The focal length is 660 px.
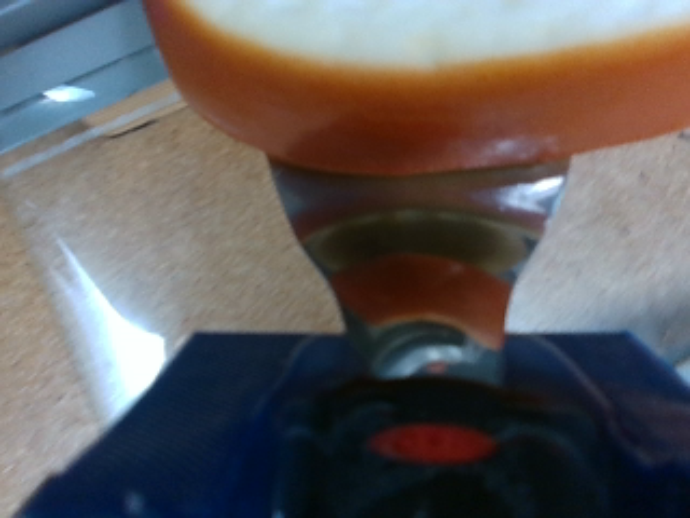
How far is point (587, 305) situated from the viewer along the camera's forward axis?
243 millimetres

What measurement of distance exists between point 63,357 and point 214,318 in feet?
0.182

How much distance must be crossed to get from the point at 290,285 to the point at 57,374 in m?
0.089

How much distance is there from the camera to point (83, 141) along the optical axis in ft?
0.818

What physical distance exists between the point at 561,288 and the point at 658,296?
35mm

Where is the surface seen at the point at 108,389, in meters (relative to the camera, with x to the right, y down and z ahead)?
(-0.089, 0.047, 0.238)

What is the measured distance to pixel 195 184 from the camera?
9.74 inches

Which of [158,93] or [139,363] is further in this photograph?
[139,363]

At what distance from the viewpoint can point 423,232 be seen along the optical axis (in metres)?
0.091

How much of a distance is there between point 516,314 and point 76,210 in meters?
0.167

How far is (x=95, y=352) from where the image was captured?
24.0cm

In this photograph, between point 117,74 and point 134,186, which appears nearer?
point 117,74

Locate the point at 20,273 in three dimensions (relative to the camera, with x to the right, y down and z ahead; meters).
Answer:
(-0.123, 0.006, 0.243)

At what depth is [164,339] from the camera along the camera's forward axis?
0.789 feet

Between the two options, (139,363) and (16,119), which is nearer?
(16,119)

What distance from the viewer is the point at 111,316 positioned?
0.241 meters

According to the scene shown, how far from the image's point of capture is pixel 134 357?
0.240 m

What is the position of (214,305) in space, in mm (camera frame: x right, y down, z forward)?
(-52, 17, 242)

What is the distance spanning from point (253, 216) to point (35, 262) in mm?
81

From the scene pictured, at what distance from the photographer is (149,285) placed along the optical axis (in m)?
0.243

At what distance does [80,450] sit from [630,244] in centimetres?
21.3
